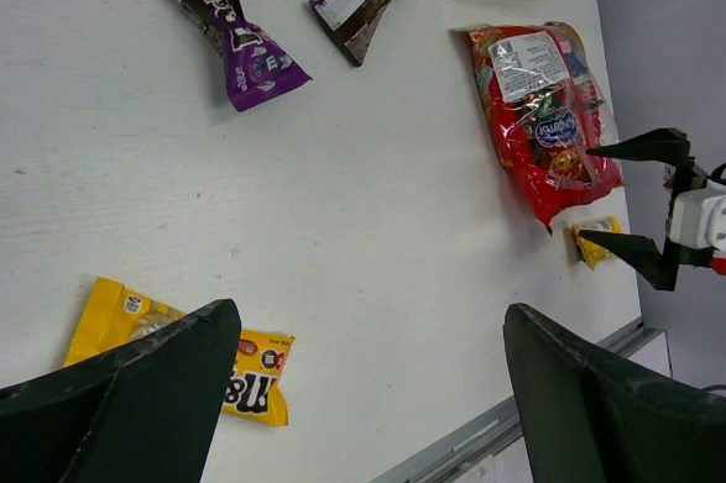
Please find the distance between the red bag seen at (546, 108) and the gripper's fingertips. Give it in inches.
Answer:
approximately 17.4 inches
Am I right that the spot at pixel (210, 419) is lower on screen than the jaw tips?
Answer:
yes
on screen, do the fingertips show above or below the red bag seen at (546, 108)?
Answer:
below
